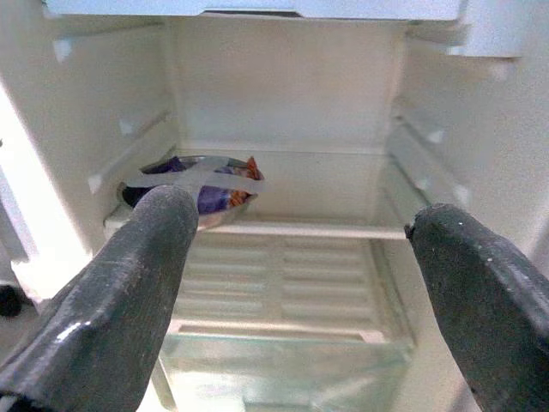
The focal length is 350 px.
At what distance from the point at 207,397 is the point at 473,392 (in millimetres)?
553

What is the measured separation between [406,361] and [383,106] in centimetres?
36.1

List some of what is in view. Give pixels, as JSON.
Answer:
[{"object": "bowl", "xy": [194, 189]}]

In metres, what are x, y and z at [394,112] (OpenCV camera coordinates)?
(0.184, -0.133, 0.518)

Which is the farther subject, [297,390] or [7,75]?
[297,390]

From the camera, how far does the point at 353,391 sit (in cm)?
50.1

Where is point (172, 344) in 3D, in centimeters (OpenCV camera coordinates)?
(-13.7, 19.6, 46.2)

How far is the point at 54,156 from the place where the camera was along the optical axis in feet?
0.96

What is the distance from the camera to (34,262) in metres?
0.29

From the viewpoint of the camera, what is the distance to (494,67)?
29.6cm

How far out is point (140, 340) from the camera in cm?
6.7

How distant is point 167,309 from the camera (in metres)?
0.08

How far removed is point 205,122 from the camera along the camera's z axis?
1.845 feet

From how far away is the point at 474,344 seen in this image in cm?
7.3

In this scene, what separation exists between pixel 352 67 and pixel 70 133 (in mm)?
375

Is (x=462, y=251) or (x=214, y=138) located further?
(x=214, y=138)

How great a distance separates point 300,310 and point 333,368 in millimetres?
97

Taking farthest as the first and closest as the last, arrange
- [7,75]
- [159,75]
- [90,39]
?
[159,75] > [90,39] > [7,75]
